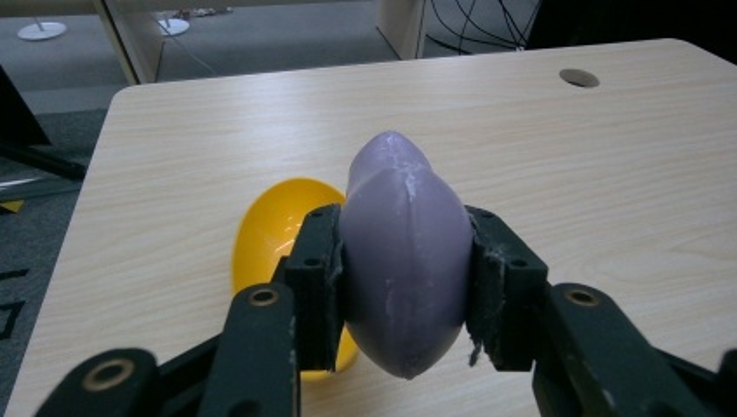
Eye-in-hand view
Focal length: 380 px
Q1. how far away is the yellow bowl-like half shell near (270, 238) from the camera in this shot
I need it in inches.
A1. Looking through the camera, the yellow bowl-like half shell near (270, 238) is about 9.6 inches away.

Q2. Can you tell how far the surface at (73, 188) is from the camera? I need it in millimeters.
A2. In camera coordinates, the surface at (73, 188) has a depth of 1213 millimeters.

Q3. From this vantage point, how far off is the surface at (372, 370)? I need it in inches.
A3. The surface at (372, 370) appears at a camera distance of 8.6 inches.

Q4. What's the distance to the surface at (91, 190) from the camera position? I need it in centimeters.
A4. The surface at (91, 190) sits 30.7 centimeters from the camera.

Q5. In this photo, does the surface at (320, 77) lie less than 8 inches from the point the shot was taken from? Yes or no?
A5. no

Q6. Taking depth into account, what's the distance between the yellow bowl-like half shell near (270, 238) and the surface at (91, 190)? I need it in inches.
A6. The real-world distance between the yellow bowl-like half shell near (270, 238) and the surface at (91, 190) is approximately 7.1 inches.

